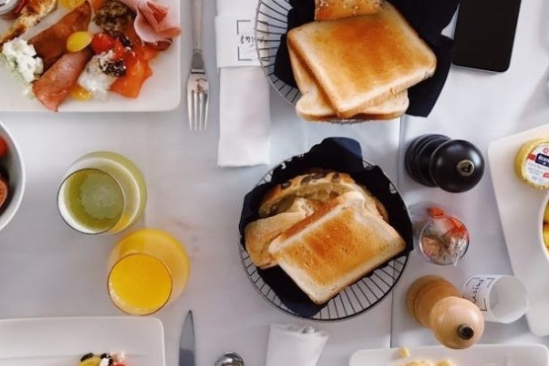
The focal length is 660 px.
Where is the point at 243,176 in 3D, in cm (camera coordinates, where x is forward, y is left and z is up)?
(111, 5, 1)

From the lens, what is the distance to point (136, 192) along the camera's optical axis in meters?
1.03

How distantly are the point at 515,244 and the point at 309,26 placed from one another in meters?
0.53

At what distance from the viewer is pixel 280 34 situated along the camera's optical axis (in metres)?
1.08

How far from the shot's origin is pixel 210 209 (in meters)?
1.11

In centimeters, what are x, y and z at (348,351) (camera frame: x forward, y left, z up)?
(116, -13, -30)

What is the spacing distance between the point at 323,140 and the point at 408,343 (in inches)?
16.2

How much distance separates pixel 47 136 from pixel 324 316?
0.56 meters

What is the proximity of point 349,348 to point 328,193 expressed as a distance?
0.31 metres

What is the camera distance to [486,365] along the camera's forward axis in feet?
3.93

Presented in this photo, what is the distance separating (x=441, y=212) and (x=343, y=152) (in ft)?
0.72

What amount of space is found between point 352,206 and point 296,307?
0.62 ft

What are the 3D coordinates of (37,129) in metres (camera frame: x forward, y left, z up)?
(1.07, 0.39, 0.09)

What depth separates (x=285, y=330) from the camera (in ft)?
3.64

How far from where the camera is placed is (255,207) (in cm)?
102

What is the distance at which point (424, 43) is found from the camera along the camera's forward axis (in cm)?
104

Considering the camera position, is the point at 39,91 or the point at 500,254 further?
the point at 500,254

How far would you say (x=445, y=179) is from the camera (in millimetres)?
1002

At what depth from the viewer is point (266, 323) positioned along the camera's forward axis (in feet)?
3.74
